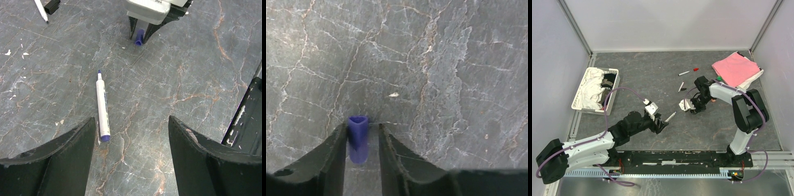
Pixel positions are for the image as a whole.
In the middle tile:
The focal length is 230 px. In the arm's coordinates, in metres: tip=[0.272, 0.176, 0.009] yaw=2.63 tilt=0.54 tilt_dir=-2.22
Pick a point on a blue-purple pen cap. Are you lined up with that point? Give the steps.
Blue-purple pen cap: at (358, 138)
Going straight down, the gripper lands at: (361, 127)
Gap right in the picture ≈ -0.003 m
Gap up in the picture ≈ -0.004 m
Picture right, in the arm's axes = (cos(yaw), sin(yaw)) = (cos(2.63), sin(2.63)) = (-0.872, 0.490)
Picture up, in the arm's axes = (-sin(yaw), cos(yaw)) = (-0.490, -0.872)
Move = gap right × picture right + gap up × picture up = -0.003 × (-0.872, 0.490) + (-0.004) × (-0.490, -0.872) = (0.005, 0.002) m
Goal = tip + move = (0.272, 0.176) + (0.005, 0.002) = (0.277, 0.178) m
Length of the move = √(0.005² + 0.002²) = 0.005 m
Lined up (within 0.02 m)? 0.005 < 0.02, so yes
